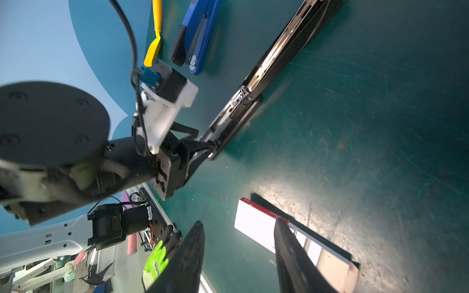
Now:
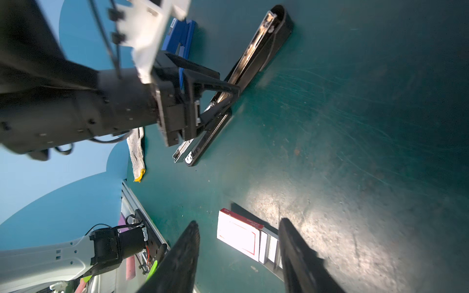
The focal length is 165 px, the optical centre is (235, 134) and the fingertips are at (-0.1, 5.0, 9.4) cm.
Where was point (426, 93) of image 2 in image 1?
out of view
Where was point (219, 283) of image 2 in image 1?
[230, 271]
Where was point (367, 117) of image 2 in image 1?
[443, 114]
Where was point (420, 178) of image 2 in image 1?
out of view
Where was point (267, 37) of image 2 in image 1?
[317, 7]
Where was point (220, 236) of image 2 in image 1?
[237, 225]
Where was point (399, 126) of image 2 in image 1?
out of view
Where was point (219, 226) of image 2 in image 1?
[237, 214]
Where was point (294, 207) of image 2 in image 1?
[330, 206]
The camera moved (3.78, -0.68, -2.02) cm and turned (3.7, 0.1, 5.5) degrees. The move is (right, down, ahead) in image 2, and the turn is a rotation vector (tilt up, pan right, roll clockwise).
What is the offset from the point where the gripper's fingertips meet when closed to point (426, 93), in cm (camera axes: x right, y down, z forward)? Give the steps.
In image 1: out of view, so can't triangulate
Depth ≈ 12.1 cm
Right of the camera ≈ 14.1 cm
Down from the camera ≈ -2.8 cm
Offset = (right, down, depth) − fingertips = (14.1, -2.8, 12.1) − (-0.1, 5.0, 9.4) = (14.2, -7.8, 2.7) cm
Between the fingers? no
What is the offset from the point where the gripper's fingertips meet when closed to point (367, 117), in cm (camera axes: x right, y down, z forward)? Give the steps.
In image 1: (443, 114)
Lens distortion: small
Corrected for the turn = (443, 114) rotated by (-3.7, -0.1, -5.5) degrees = (438, 105)
Disparity in x = 438 − 367 = 71 px
Pixels from centre = 438 − 235 = 203 px
Depth = (focal length × move right − pixels from centre × move ahead) ÷ disparity = (165 × 3.78 − 203 × (-2.02)) ÷ 71 = (623.7 − (-410.06)) ÷ 71 = 1033.76 ÷ 71 = 14.6 cm
Right of the camera = (x − centre x) × depth ÷ focal length = (367 − 235) × 14.6 ÷ 165 = 11.7 cm
Down from the camera = (y − centre y) × depth ÷ focal length = (117 − 134) × 14.6 ÷ 165 = -1.5 cm
Offset = (right, down, depth) − fingertips = (11.7, -1.5, 14.6) − (-0.1, 5.0, 9.4) = (11.8, -6.5, 5.2) cm
Between the fingers? no
